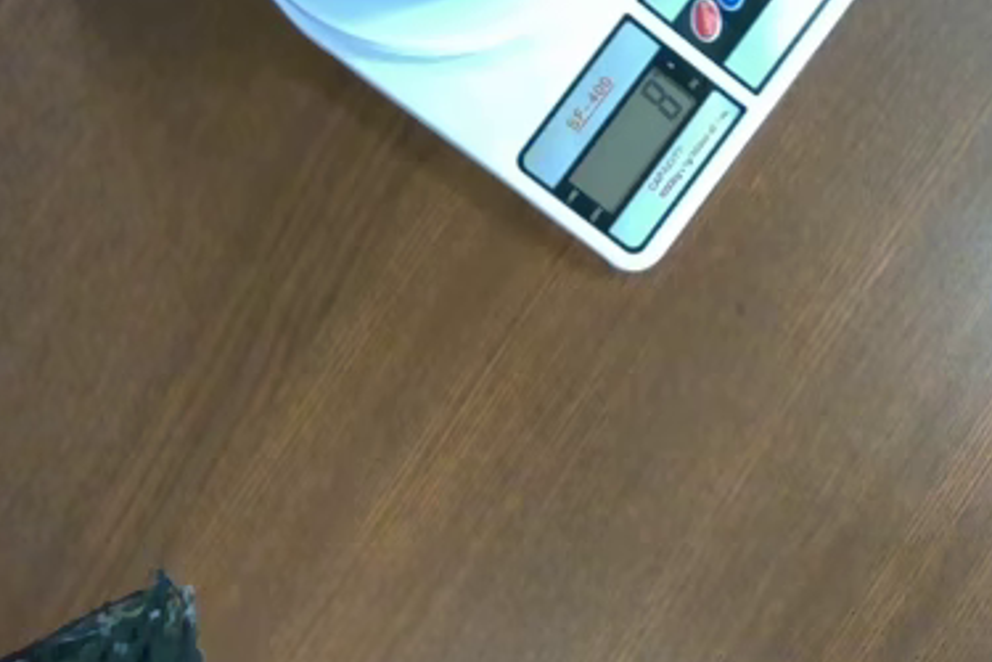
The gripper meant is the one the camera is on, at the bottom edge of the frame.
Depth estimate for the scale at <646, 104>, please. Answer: That's 309mm.
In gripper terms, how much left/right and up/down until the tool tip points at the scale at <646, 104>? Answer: Just 13mm right and 13mm up.
